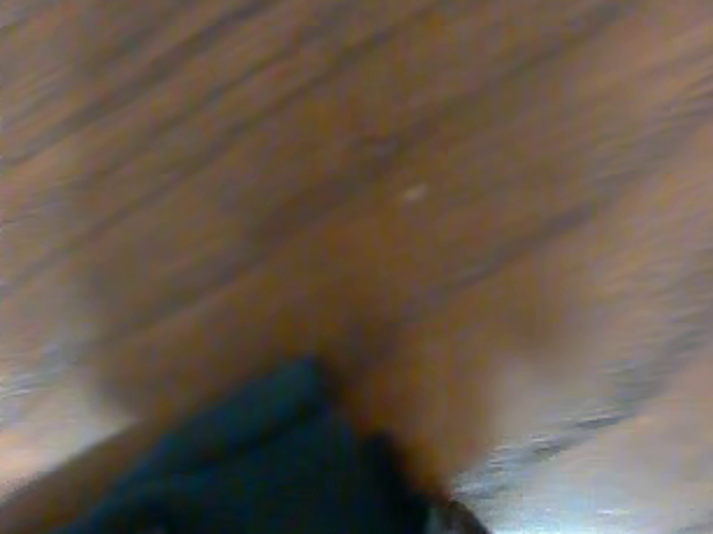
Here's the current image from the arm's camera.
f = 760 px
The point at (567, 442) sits 9.9 centimetres from the camera.
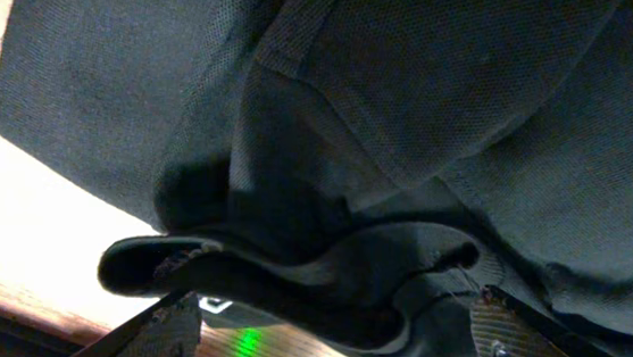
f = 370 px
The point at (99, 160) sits 11.7 centimetres from the camera.
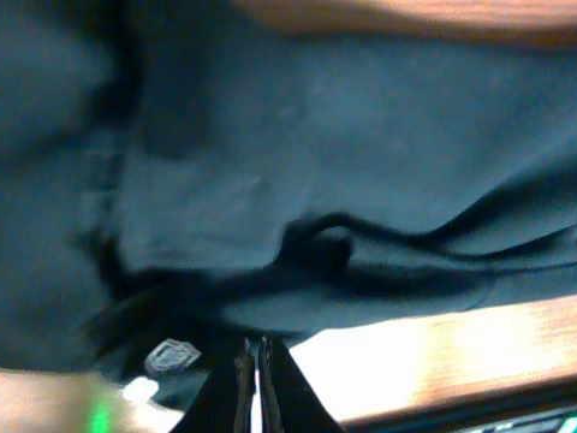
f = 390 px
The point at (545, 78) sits 17.7 centimetres from the camera.
